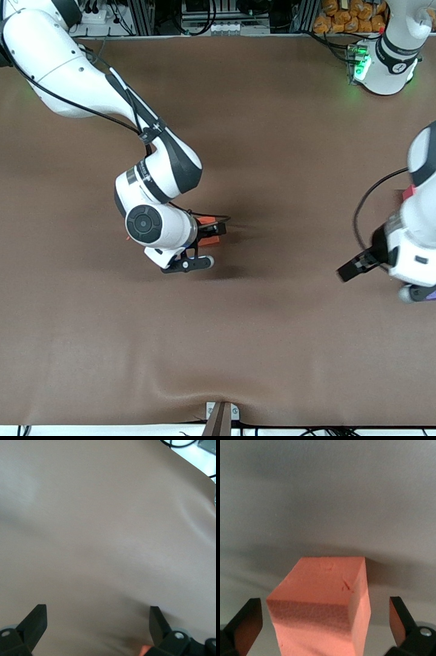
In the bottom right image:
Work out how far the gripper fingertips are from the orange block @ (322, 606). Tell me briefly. Right now, the orange block @ (322, 606) is 4.0 centimetres from the gripper tips.
